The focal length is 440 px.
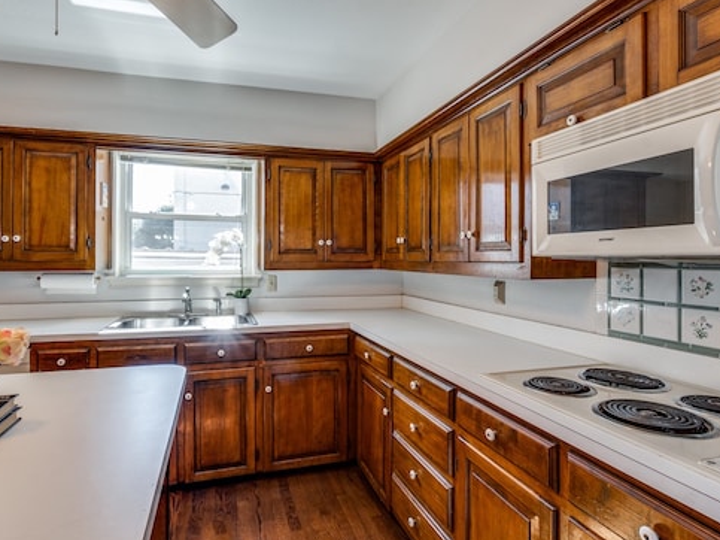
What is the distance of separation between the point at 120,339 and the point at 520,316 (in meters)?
2.13

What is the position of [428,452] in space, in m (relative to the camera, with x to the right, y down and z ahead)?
(0.28, 0.75, 1.84)

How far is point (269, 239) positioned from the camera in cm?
297

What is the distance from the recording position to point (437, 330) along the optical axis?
8.01 feet

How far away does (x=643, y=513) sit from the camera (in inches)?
38.6

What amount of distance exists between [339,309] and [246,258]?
0.80 meters

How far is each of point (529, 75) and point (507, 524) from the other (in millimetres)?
1529

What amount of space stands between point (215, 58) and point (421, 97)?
1341mm

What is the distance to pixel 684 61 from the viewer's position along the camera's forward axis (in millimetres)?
1134

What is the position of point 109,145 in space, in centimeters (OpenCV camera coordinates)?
(-158, -79, 266)

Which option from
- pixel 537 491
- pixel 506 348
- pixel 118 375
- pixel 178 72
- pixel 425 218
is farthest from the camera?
pixel 178 72

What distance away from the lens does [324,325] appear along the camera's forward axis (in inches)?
107

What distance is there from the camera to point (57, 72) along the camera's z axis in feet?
9.06

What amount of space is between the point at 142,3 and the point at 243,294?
179cm

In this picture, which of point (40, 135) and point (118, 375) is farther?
point (40, 135)

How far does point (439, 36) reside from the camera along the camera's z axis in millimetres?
2534

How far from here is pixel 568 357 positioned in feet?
6.05

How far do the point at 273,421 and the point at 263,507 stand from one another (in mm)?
458

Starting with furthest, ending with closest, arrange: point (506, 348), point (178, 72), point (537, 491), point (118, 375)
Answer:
point (178, 72) → point (506, 348) → point (118, 375) → point (537, 491)

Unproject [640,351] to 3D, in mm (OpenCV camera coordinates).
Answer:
(989, 285, 1617)

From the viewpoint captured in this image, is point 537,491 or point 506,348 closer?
point 537,491

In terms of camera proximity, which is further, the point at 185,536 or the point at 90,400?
the point at 185,536

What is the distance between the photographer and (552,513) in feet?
3.99
